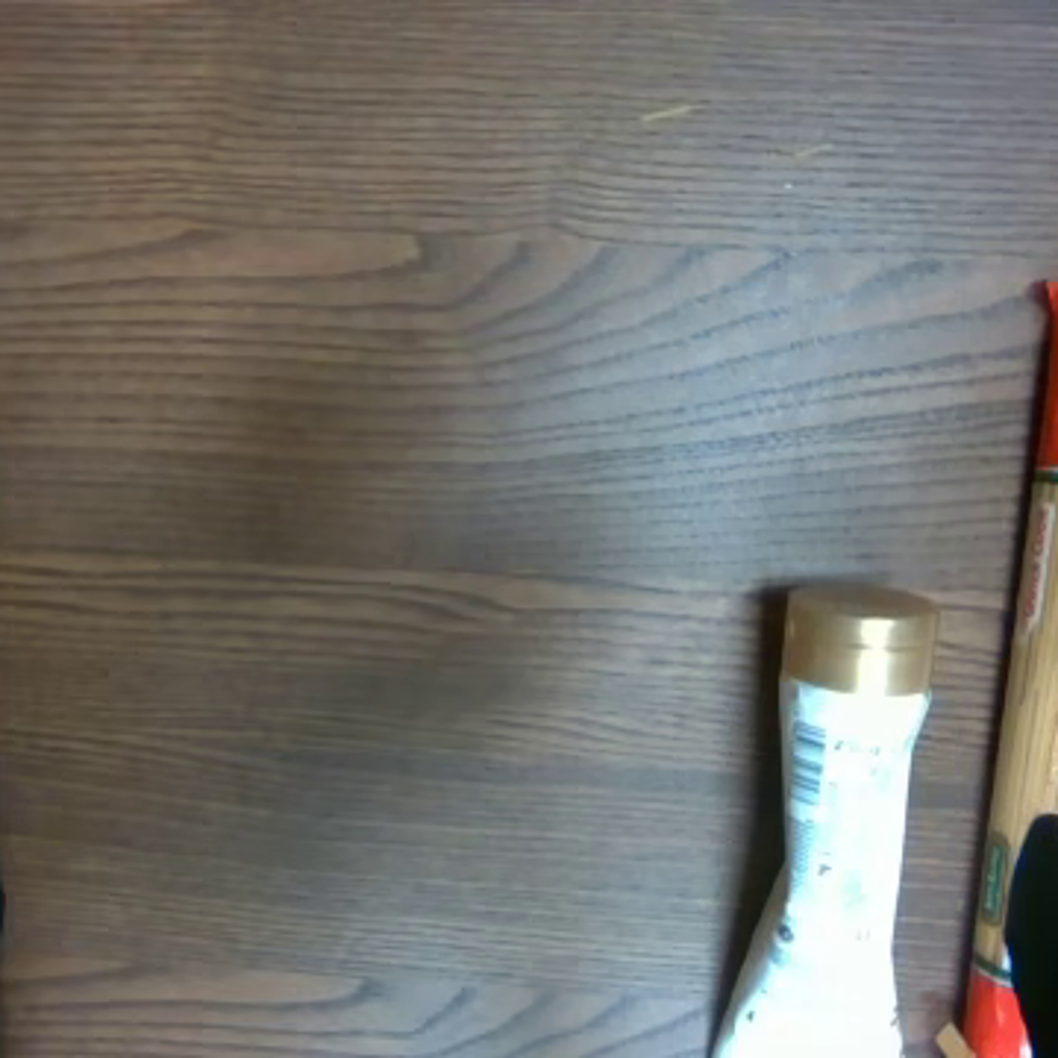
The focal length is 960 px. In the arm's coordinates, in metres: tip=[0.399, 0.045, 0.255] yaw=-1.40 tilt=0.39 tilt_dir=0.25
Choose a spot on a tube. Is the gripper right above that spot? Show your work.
Tube: at (815, 994)
Going straight down, the gripper lands at: (509, 576)
Error right in the image ≈ 0.105 m
Error up in the image ≈ -0.136 m
Image right, in the arm's axes = (cos(yaw), sin(yaw)) = (cos(-1.40), sin(-1.40)) = (0.170, -0.985)
Image up, in the arm's axes = (-sin(yaw), cos(yaw)) = (0.985, 0.170)
Move = error right · image right + error up · image up = 0.105 · (0.170, -0.985) + (-0.136) · (0.985, 0.170) = (-0.116, -0.127) m
Target = tip + move = (0.399, 0.045) + (-0.116, -0.127) = (0.283, -0.082) m
Length of the move = √((-0.116)² + (-0.127)²) = 0.172 m
Lined up (within 0.02 m)? 0.172 ≥ 0.02, so no
